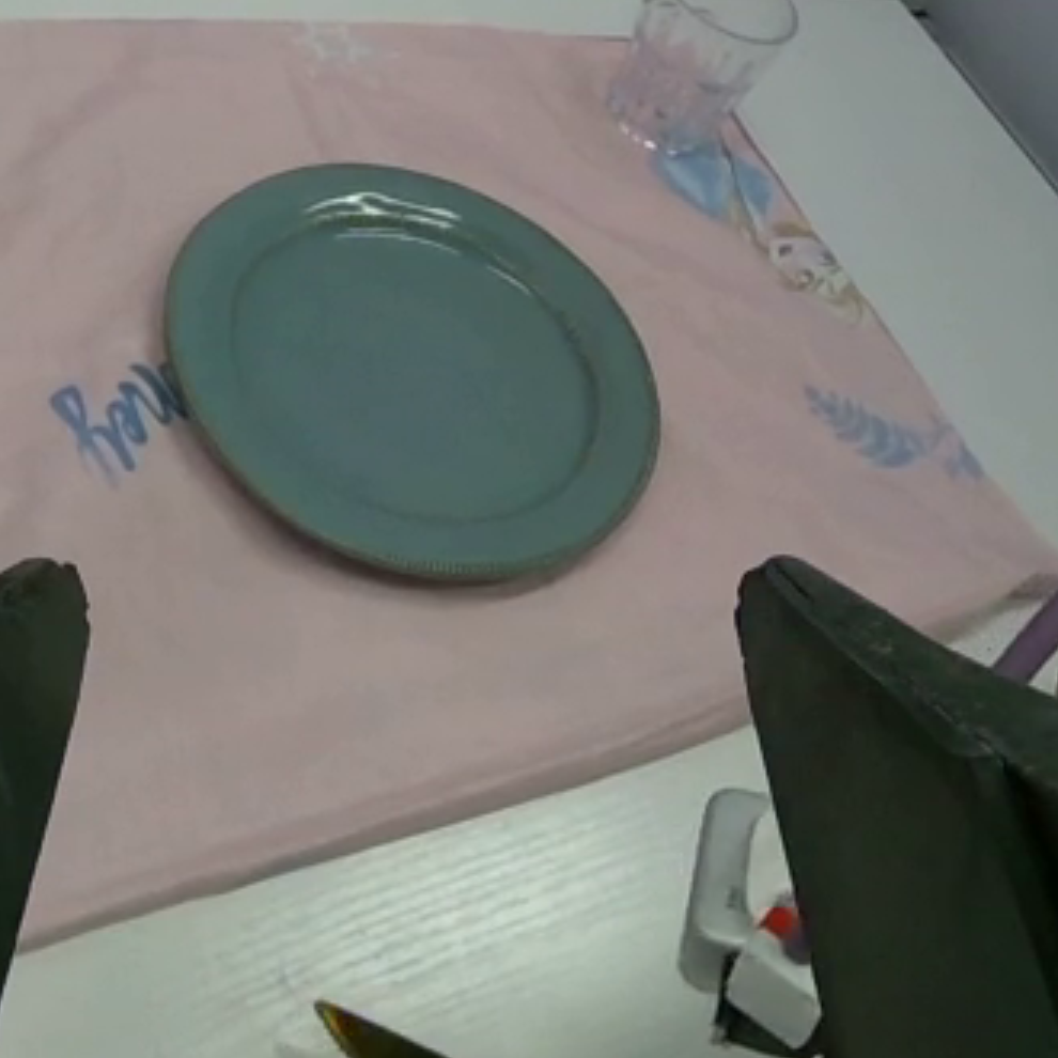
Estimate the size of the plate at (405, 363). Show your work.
Real size ≈ 21.8 cm
Edge pixels: (178, 257), (642, 489)
Size in pixels = √((642 − 178)² + (489 − 257)²) = 519 px
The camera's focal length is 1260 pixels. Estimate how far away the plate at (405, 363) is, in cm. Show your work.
Depth = focal length × real size / size in pixels = 1260 × 21.8 / 519 = 52.9 cm
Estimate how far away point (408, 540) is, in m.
0.479
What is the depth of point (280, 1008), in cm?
38.5
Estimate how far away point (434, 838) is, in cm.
43.3
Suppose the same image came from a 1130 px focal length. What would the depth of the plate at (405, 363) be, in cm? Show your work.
Depth = focal length × real size / size in pixels = 1130 × 21.8 / 519 = 47.5 cm
